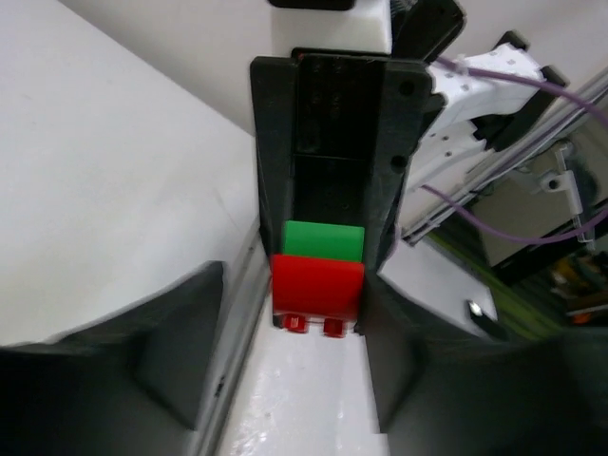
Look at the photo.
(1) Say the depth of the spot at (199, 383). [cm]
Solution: approximately 11.6 cm
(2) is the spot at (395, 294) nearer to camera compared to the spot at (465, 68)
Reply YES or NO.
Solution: YES
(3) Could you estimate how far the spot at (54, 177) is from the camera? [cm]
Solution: approximately 47.2 cm
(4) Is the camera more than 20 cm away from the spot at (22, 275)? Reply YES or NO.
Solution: YES
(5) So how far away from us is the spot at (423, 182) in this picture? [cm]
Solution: approximately 52.4 cm
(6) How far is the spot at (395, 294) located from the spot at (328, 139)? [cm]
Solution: approximately 11.3 cm
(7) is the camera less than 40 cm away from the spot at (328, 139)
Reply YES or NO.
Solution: YES
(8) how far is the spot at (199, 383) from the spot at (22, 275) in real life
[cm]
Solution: approximately 37.3 cm
